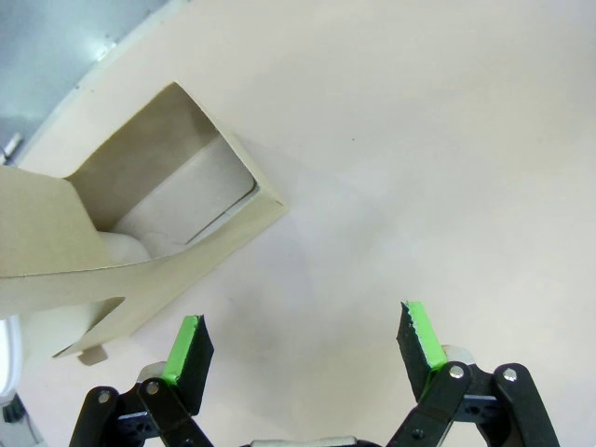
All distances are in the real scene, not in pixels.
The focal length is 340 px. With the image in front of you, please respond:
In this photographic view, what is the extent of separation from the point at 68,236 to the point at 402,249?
0.685 feet

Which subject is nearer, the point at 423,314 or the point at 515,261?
the point at 423,314

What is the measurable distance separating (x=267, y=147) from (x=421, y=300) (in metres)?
0.160

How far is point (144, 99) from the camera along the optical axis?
10.62 inches

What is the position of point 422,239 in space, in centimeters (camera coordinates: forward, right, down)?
(23.0, 8.9, 0.8)

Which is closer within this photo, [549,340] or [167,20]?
[549,340]

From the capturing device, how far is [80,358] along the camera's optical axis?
25.2cm

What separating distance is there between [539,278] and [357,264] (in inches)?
5.86

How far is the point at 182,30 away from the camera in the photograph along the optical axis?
0.887 ft

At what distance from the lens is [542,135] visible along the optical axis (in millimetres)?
220

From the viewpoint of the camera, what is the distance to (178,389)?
0.094 meters

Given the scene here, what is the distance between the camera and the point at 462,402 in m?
0.084

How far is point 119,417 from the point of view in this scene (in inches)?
3.16

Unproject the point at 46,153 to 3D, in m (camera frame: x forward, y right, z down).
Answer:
(0.284, -0.269, -0.080)

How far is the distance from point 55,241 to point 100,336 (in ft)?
0.381

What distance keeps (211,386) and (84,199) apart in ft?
0.566

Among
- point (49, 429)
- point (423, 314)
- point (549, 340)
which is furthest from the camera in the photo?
point (49, 429)

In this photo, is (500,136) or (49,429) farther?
(49,429)

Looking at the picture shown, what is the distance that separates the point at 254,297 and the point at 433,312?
131mm

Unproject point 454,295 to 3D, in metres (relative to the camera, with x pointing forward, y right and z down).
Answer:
(0.224, 0.114, 0.049)

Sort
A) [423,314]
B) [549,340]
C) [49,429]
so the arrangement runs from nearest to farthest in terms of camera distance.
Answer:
[423,314] < [549,340] < [49,429]

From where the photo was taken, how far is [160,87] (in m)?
0.268

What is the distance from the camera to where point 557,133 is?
0.716ft
